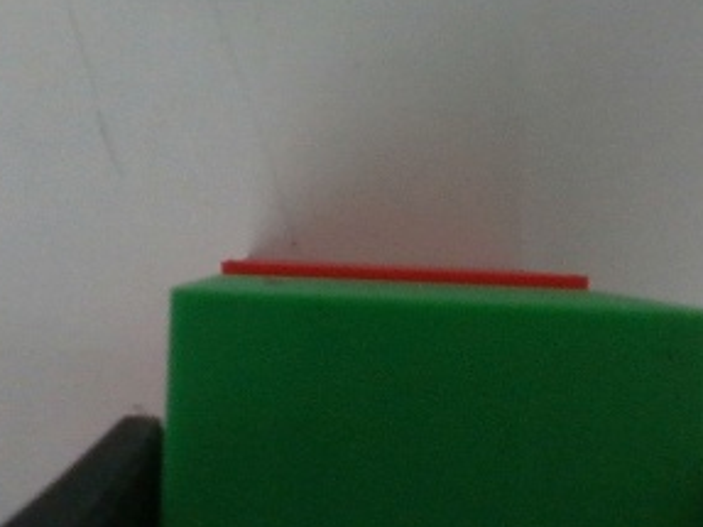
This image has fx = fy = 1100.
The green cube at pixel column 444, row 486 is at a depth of 10.6 cm.
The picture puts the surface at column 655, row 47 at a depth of 20.1 cm.
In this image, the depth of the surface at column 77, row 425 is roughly 18.9 cm.
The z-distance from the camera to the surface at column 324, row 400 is 10.5 cm.
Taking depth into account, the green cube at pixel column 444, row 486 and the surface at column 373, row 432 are 0.8 cm apart.
